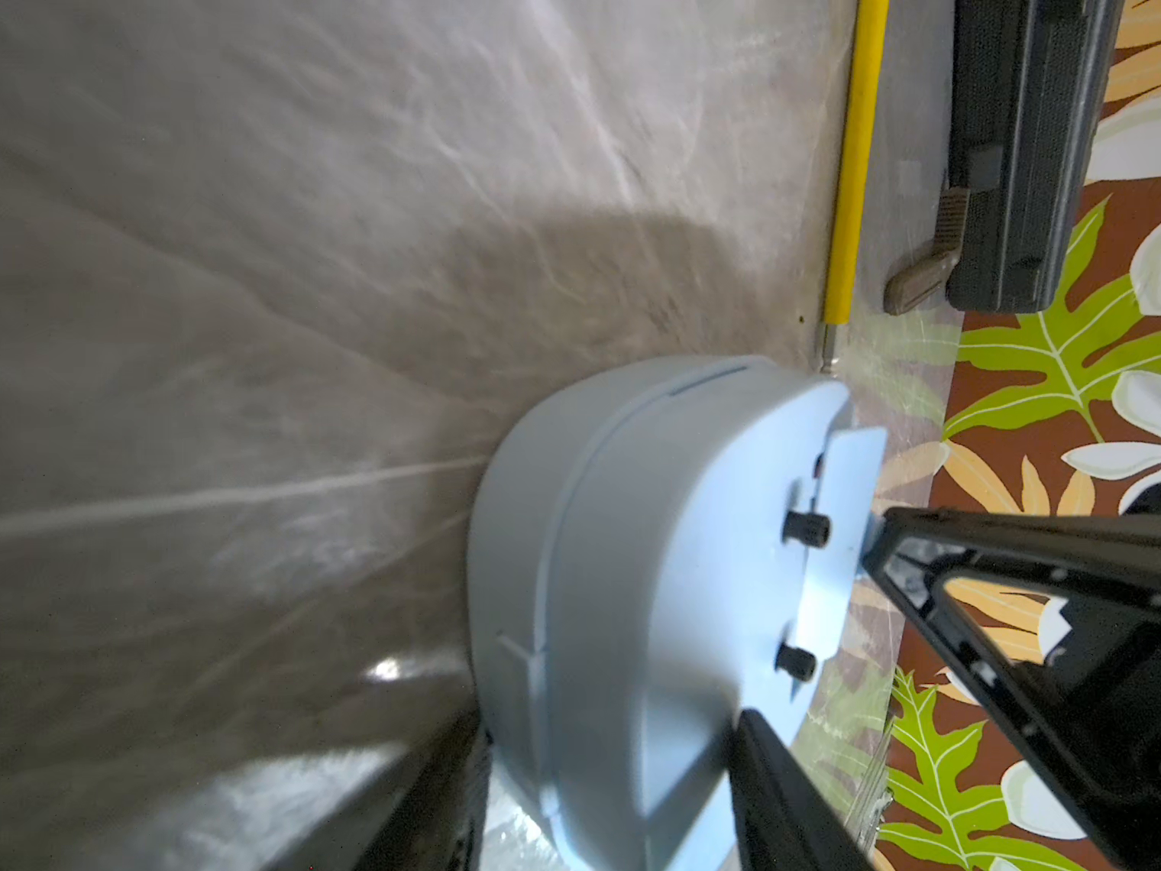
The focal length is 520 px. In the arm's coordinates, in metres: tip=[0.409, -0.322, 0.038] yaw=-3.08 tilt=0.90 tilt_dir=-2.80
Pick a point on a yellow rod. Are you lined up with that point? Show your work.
Yellow rod: pixel (868, 46)
Where the gripper would land if lowered straight down: (608, 744)
Error right in the picture ~ 0.151 m
Error up in the picture ~ 0.153 m
Picture right, in the arm's axes = (cos(yaw), sin(yaw)) = (cos(-3.08), sin(-3.08)) = (-0.998, -0.062)
Picture up, in the arm's axes = (-sin(yaw), cos(yaw)) = (0.062, -0.998)
Move = error right * picture right + error up * picture up = 0.151 * (-0.998, -0.062) + 0.153 * (0.062, -0.998) = (-0.141, -0.162) m
Target = tip + move = (0.409, -0.322) + (-0.141, -0.162) = (0.268, -0.484) m
Distance to move = sqrt((-0.141)**2 + (-0.162)**2) = 0.215 m
Lined up (within 0.02 m)? 0.215 >= 0.02, so no
